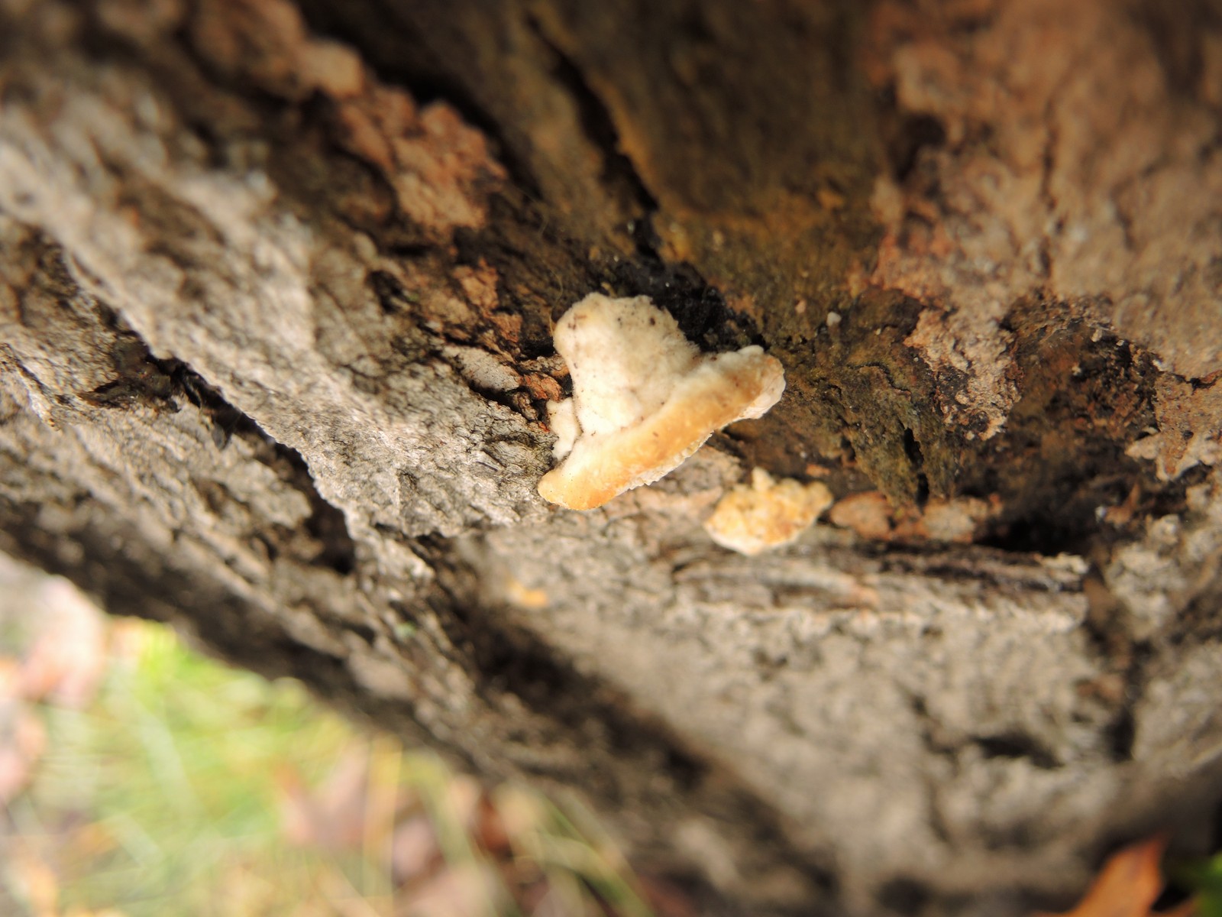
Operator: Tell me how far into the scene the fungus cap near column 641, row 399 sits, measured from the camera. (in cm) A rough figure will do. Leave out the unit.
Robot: 8
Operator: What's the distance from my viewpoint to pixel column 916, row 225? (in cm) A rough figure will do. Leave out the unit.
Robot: 7
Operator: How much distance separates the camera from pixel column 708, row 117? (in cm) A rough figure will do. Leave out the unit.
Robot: 6
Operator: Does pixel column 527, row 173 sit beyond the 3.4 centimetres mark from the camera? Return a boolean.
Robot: true
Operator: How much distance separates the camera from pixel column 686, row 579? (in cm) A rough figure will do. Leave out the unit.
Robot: 10
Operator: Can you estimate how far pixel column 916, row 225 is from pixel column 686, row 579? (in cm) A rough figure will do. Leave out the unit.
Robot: 5
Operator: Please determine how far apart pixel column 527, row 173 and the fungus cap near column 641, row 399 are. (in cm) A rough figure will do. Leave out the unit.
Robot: 2
